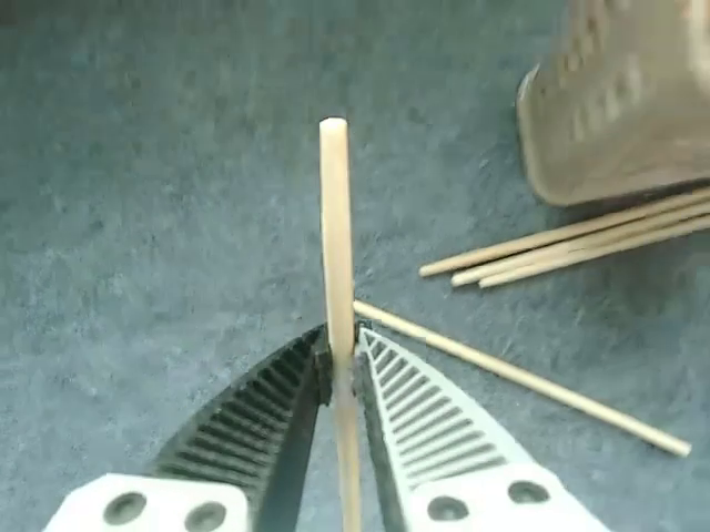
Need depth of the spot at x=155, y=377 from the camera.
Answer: 0.289 metres, roughly.
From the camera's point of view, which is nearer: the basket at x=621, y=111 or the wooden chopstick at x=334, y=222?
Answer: Should be the wooden chopstick.
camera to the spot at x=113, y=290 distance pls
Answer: It's 0.293 metres away.
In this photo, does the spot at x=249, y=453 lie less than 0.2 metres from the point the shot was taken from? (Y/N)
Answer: Y
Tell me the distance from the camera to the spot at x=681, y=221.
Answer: Around 0.255 metres.
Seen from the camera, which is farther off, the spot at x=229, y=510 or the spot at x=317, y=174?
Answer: The spot at x=317, y=174 is further.
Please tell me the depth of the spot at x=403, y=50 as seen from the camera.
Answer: Approximately 0.269 metres.
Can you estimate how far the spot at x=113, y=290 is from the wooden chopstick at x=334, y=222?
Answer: That's roughly 0.223 metres.
